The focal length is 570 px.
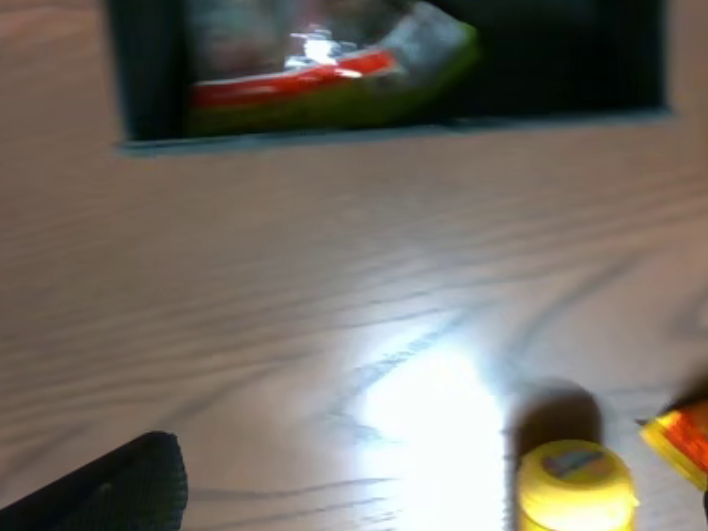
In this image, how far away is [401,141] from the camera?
0.277 metres

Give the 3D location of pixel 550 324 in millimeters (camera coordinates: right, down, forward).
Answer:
(103, 31, 286)

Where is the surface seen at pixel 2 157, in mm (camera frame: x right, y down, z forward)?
(-166, -52, 299)

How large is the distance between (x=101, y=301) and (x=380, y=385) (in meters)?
0.147

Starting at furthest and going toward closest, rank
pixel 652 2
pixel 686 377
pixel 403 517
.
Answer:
pixel 403 517, pixel 686 377, pixel 652 2

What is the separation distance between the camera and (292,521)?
1.060 feet

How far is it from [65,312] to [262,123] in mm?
150

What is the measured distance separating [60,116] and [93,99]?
0.018 meters

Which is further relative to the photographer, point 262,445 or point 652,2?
point 262,445

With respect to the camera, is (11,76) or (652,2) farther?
(11,76)

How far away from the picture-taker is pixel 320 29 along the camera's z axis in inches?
8.95

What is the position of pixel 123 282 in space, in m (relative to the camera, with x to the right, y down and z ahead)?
(-0.113, 0.008, 0.306)

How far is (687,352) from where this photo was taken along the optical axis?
0.923ft

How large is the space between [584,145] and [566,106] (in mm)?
21

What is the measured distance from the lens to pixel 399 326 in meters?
0.295

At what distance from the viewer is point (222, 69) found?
245 millimetres

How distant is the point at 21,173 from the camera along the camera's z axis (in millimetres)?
300

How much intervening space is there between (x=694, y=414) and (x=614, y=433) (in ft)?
0.142

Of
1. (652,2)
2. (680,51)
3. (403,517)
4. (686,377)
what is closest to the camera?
(652,2)

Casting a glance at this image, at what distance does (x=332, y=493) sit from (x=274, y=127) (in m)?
0.197

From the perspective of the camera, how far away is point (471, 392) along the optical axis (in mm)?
298

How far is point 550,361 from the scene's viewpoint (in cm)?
29.0

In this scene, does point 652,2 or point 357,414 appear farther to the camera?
point 357,414
